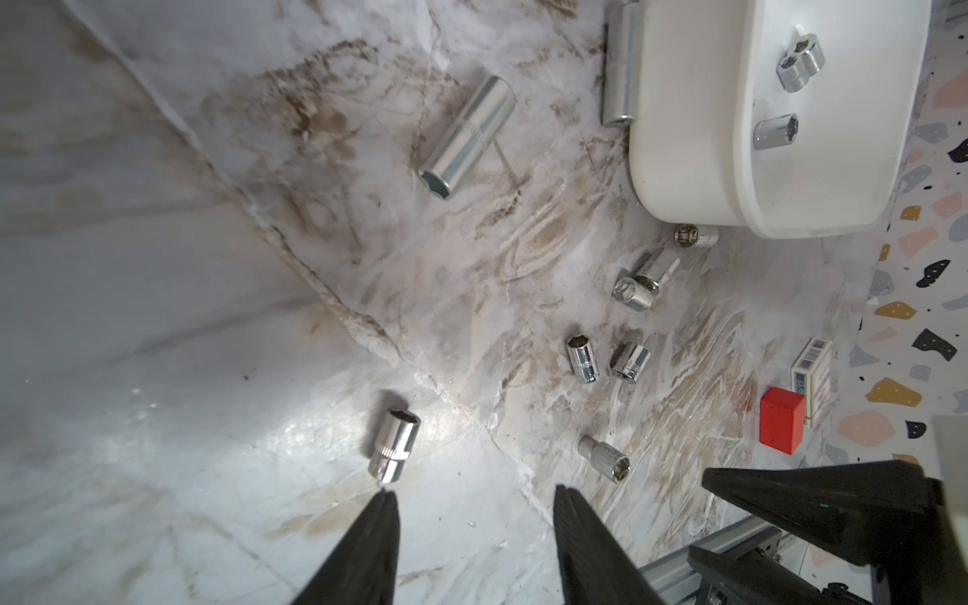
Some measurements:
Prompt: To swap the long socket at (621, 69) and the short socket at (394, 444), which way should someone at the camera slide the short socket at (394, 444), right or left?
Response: right

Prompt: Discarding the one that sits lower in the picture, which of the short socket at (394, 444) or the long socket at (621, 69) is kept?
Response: the long socket

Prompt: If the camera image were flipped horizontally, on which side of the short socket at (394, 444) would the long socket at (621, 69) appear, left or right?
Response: left

